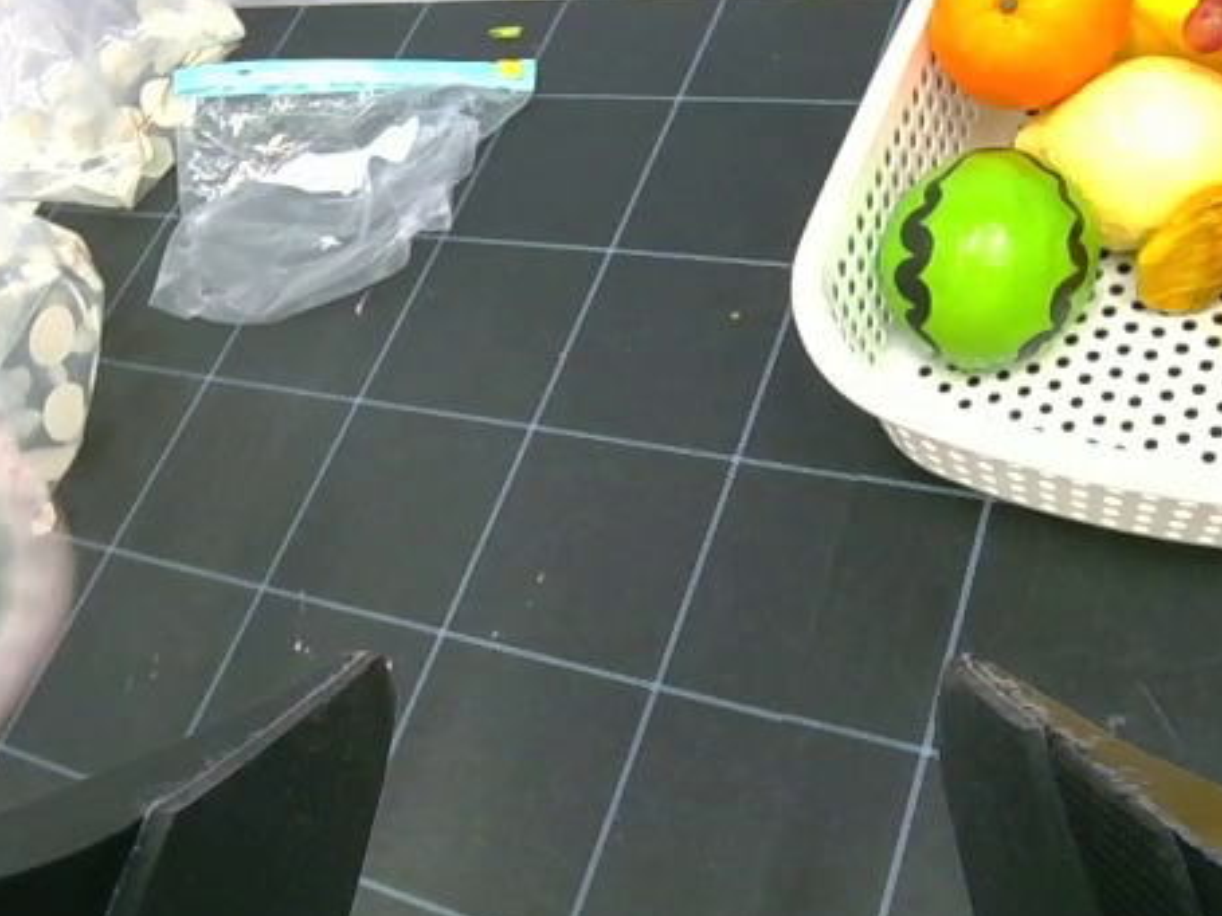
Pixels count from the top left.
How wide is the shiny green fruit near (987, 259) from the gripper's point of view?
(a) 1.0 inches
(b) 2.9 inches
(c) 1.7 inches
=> b
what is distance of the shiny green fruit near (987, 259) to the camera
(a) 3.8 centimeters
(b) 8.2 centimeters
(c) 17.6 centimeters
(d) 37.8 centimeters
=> d
